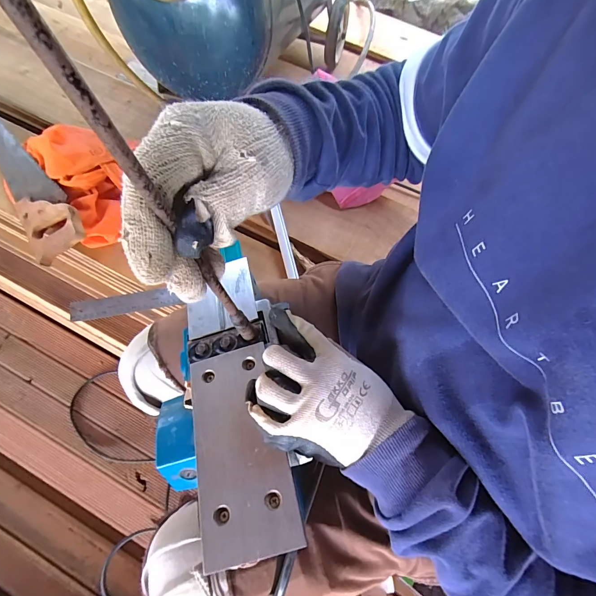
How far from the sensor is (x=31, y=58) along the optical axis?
797mm

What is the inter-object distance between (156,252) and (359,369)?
17.7 centimetres

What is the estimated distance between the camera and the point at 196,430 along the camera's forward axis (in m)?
0.281

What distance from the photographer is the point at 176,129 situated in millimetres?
188

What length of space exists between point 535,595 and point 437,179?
307 millimetres

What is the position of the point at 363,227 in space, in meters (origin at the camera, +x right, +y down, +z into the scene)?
(0.129, -0.137, 0.679)

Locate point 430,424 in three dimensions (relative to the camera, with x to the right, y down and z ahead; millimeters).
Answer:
(106, 103, 268)

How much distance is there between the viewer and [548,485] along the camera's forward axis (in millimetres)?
195

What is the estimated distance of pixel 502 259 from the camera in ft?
0.727

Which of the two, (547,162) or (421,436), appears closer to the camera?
(547,162)

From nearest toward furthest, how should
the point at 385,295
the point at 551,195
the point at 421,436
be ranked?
the point at 551,195
the point at 421,436
the point at 385,295

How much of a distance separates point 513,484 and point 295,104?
315mm

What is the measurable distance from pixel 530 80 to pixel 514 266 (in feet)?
0.350

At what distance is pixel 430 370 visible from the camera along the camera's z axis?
0.271 metres

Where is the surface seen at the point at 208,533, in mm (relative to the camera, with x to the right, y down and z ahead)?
(-65, 171, 235)

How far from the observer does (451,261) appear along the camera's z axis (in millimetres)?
259

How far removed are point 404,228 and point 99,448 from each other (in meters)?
0.806

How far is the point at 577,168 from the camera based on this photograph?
0.184 meters

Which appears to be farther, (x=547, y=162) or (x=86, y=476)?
(x=86, y=476)

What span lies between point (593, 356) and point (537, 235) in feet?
0.250

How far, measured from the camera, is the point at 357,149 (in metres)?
0.312

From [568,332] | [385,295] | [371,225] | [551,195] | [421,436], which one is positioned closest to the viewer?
[568,332]

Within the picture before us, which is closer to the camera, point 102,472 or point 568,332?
point 568,332
